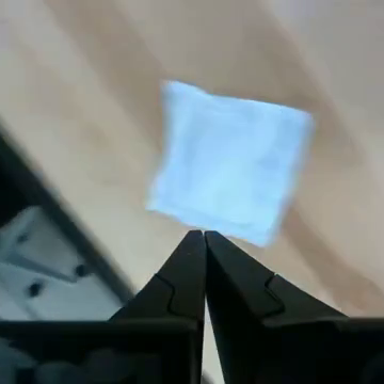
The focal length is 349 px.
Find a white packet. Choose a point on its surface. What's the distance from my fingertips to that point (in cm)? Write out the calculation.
Where the fingertips would meet: at (211, 249), depth ~ 10.9 cm
White packet: at (227, 175), depth ~ 14.7 cm
Ahead = object depth - fingertip depth = 14.7 - 10.9 = 3.8 cm
Right of the fingertips ~ 1.1 cm
Down from the fingertips ~ -2.5 cm
Distance = sqrt(ahead**2 + right**2 + down**2) = sqrt(3.8**2 + 1.1**2 + (-2.5)**2) = 4.7 cm
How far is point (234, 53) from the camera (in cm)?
12.7
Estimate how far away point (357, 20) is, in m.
0.109
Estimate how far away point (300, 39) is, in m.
0.117
